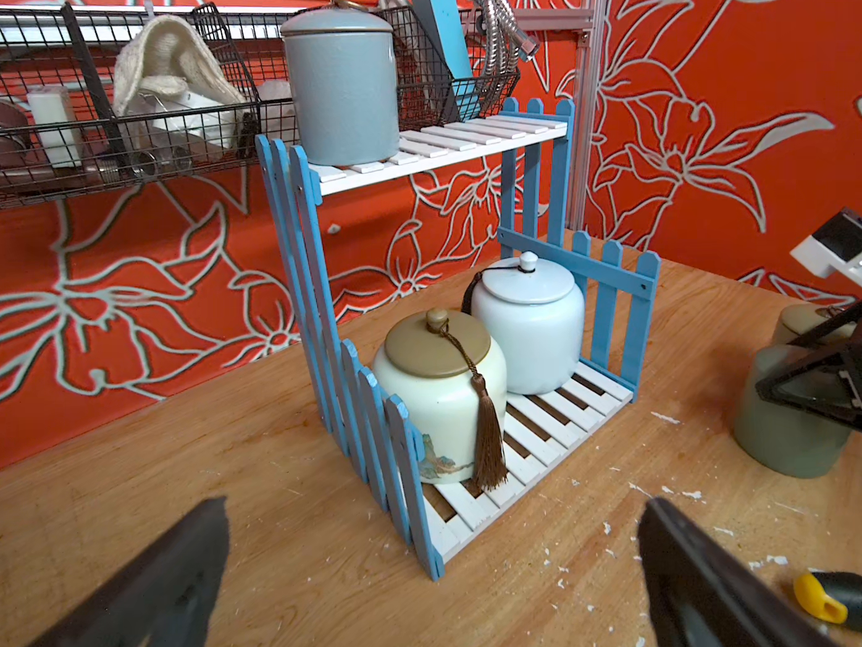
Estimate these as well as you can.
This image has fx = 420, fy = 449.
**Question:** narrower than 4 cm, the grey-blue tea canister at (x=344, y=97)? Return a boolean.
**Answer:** False

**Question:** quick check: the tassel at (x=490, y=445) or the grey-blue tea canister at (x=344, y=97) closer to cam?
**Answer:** grey-blue tea canister

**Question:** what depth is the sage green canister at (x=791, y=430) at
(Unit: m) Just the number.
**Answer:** 0.370

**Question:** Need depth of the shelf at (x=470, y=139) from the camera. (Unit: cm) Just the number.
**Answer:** 37.4

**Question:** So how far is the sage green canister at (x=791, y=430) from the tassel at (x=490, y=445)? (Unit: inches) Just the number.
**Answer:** 10.7

